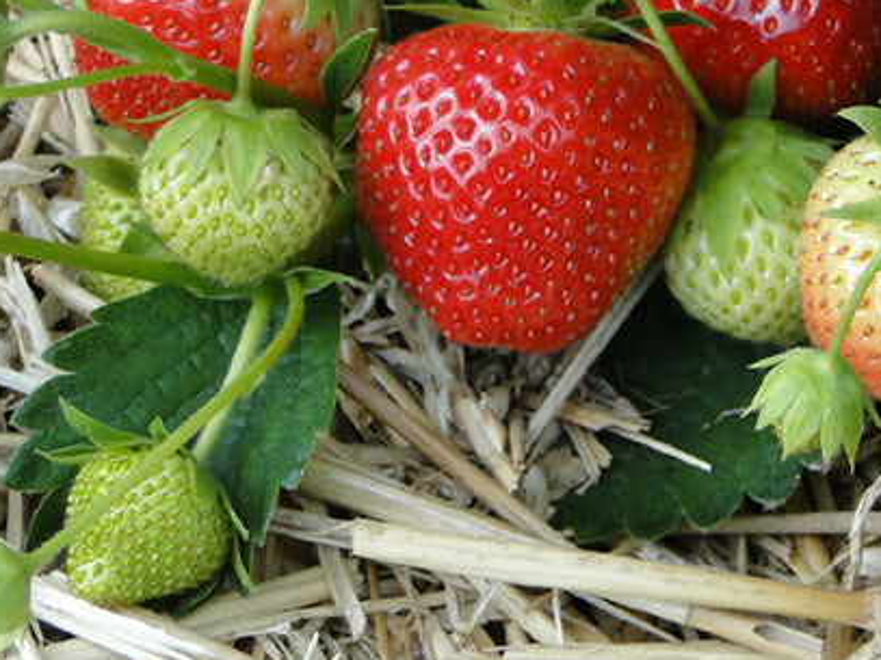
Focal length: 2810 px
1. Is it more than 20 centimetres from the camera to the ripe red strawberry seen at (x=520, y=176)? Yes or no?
yes
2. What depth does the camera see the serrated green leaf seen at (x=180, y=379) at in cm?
35.0
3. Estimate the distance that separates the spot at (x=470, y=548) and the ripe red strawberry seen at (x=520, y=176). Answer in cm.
4.7
